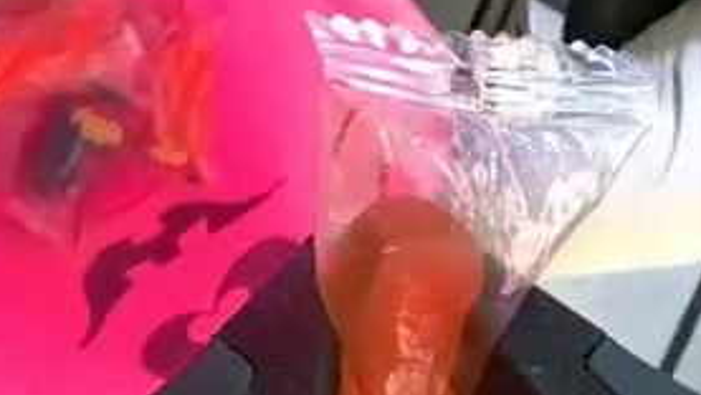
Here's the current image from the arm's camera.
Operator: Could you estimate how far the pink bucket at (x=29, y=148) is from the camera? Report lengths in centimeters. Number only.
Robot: 25.1
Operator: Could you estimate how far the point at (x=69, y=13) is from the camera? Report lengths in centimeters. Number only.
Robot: 24.2
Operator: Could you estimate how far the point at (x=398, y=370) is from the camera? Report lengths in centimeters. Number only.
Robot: 8.2
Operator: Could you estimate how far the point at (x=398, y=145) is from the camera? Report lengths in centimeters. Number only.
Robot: 8.1
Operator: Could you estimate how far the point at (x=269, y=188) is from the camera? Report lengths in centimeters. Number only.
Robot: 26.1
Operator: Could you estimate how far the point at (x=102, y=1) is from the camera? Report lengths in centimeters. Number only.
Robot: 24.3
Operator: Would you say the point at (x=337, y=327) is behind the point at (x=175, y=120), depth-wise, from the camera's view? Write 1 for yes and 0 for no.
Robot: 0
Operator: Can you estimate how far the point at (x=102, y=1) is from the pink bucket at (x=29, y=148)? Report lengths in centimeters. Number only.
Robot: 5.2
